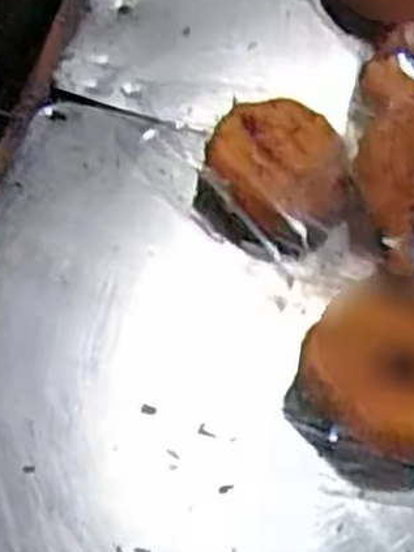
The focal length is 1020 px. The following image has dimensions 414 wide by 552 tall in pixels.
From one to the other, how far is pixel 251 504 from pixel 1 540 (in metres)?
0.13

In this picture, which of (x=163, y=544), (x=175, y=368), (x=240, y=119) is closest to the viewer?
(x=163, y=544)

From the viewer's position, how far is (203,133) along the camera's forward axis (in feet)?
2.26

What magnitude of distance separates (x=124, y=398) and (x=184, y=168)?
0.578 feet

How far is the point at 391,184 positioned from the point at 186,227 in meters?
0.13

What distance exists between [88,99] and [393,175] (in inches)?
8.61

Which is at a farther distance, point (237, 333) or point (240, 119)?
point (240, 119)

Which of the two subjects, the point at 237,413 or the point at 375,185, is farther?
the point at 375,185

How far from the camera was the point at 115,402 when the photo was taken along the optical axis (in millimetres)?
577

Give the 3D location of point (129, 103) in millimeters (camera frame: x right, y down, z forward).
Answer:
(-54, -120, 708)

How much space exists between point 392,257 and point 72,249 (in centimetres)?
19.9

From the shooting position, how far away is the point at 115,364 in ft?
1.95

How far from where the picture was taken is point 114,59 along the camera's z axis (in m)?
0.74

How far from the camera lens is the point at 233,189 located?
2.176 ft

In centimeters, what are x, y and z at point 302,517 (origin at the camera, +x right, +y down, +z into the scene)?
(5.1, 12.9, 54.7)

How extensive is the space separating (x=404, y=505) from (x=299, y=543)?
6.3 centimetres

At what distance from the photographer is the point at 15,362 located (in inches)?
23.07

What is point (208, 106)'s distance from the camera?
0.70 m

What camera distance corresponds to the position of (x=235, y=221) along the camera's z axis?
65.2cm

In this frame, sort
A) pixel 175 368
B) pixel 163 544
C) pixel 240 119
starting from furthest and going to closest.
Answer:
pixel 240 119
pixel 175 368
pixel 163 544

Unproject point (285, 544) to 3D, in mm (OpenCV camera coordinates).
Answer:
(41, 142, 539)

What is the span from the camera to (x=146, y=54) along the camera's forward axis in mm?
739

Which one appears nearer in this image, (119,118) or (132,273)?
(132,273)
